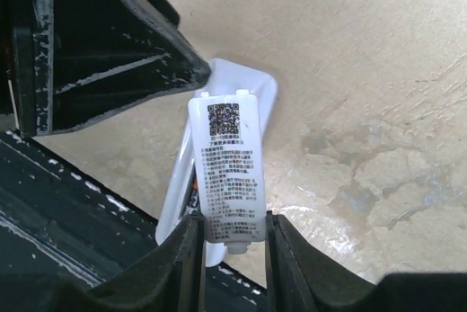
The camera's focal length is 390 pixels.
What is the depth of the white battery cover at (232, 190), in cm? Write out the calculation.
Actual span ~ 5.8 cm
Edge pixels: (221, 94), (240, 251)
Apparent span = sqrt((240 - 221)**2 + (251 - 94)**2) = 158 px
Distance from the camera = focal length * actual span / apparent span = 390 * 5.8 / 158 = 14.3 cm
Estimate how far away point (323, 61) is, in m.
0.241
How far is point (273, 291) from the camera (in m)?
0.112
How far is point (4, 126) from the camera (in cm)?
13.2
